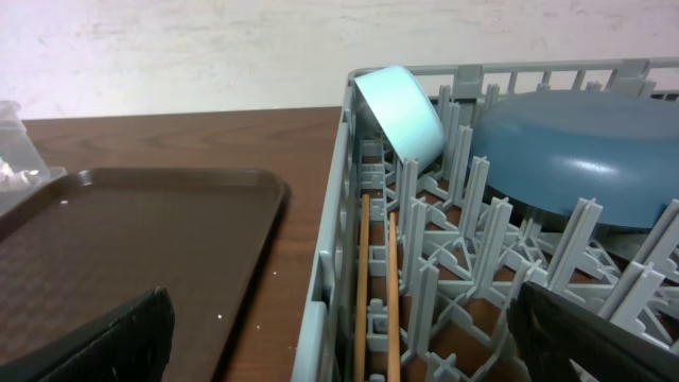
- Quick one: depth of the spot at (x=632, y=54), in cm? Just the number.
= 52.2
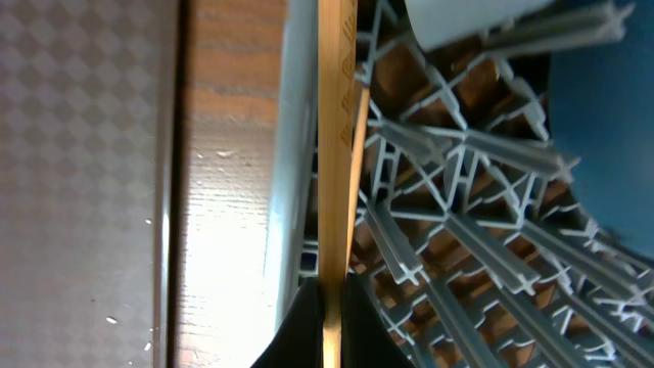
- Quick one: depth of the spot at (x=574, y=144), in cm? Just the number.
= 14.9
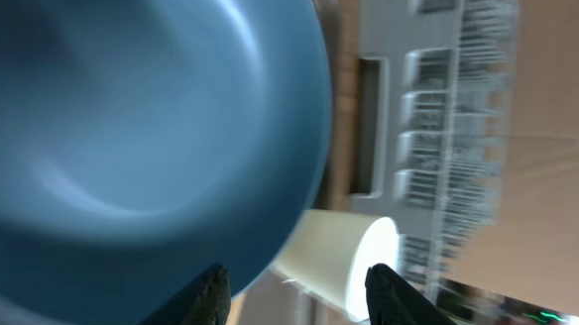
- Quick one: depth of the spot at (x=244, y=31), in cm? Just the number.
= 20.5
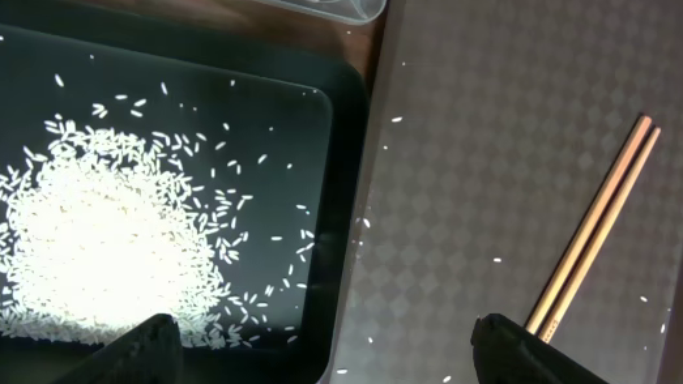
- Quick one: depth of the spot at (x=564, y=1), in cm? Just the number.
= 30.7
